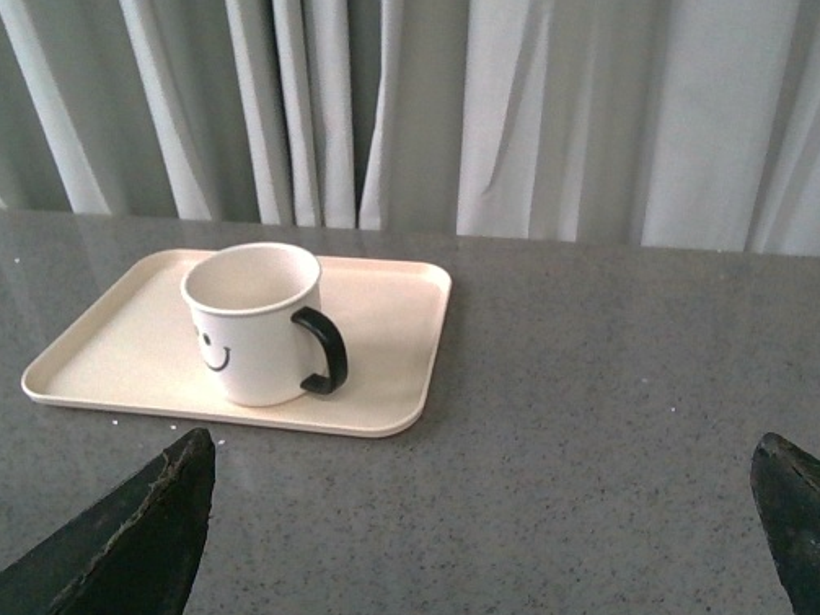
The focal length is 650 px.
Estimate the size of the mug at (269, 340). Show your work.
True span: about 12.1 cm
Endpoints: (241, 245), (287, 400)
Span in the image = sqrt((287 - 241)^2 + (400 - 245)^2) = 162 px
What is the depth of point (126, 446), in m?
0.433
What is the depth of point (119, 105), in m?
0.703
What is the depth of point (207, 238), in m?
0.684
